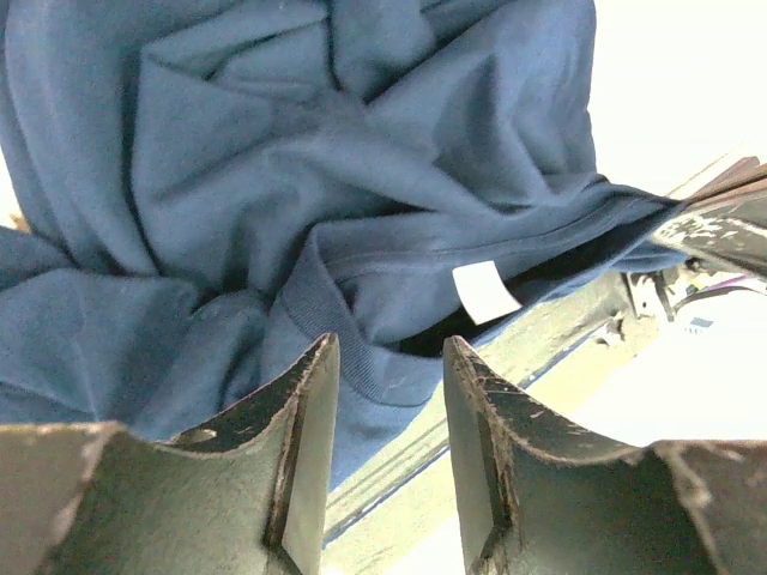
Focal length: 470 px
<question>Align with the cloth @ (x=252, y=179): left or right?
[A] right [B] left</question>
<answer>B</answer>
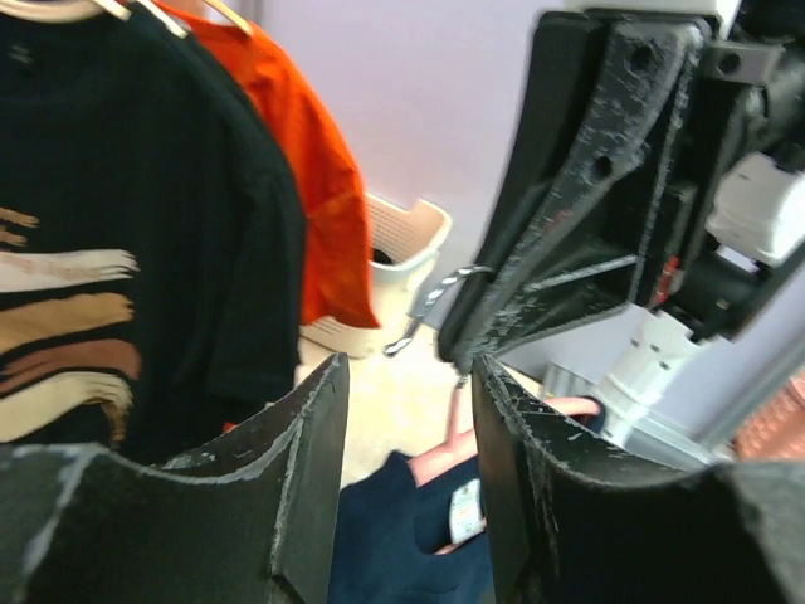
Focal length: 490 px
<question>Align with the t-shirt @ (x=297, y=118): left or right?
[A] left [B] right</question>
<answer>A</answer>
